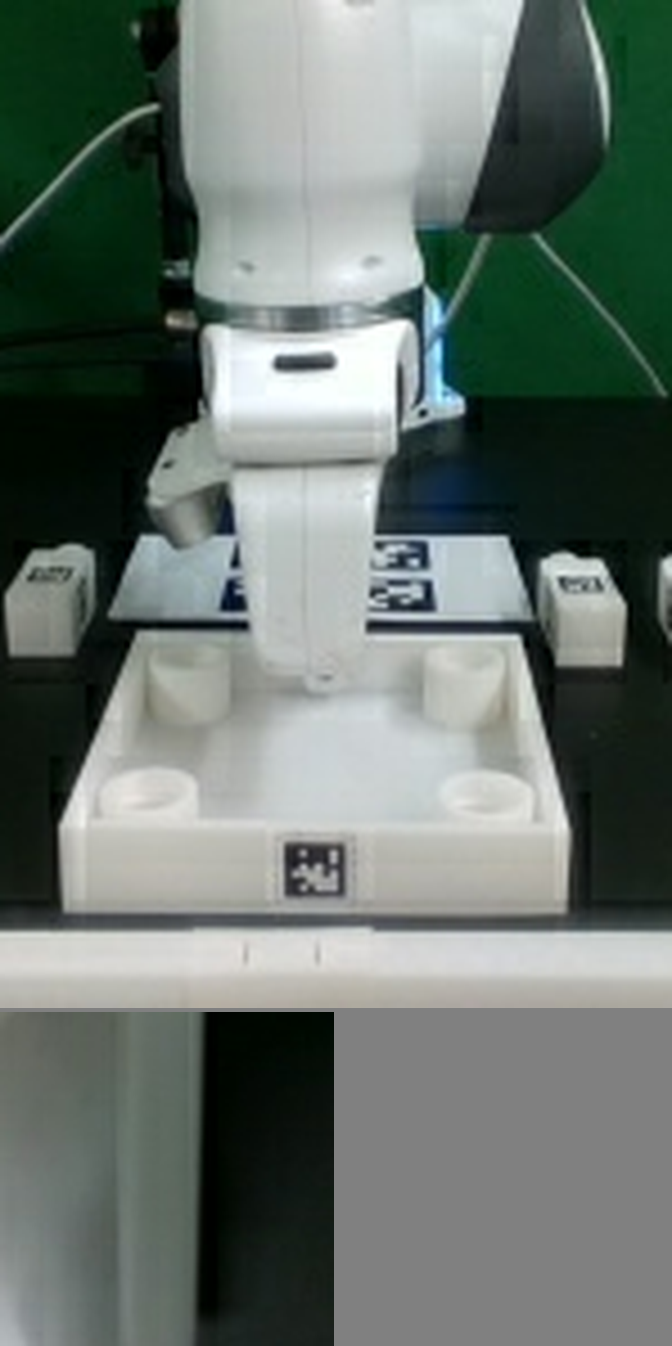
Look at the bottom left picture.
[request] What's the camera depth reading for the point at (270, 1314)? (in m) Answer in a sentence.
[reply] Seen from the camera, the point at (270, 1314) lies at a depth of 0.102 meters.
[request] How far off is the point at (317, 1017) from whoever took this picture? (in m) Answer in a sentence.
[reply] The point at (317, 1017) sits 0.093 meters from the camera.
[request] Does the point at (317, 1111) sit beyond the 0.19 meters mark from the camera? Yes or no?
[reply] No.
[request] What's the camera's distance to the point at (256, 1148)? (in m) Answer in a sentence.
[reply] The point at (256, 1148) appears at a camera distance of 0.096 meters.
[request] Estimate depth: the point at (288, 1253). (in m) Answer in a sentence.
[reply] The camera is separated from the point at (288, 1253) by 0.101 meters.
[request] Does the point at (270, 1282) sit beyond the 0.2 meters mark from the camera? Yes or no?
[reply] No.
